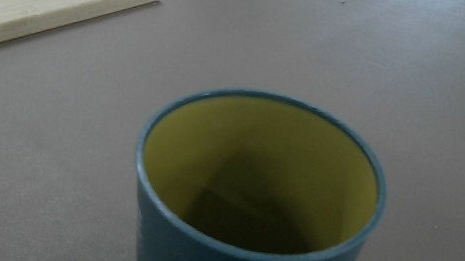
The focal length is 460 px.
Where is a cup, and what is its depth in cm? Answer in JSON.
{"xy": [262, 193], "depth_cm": 20.7}
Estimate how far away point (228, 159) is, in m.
0.20
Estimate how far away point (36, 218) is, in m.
0.24
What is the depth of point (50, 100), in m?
0.33
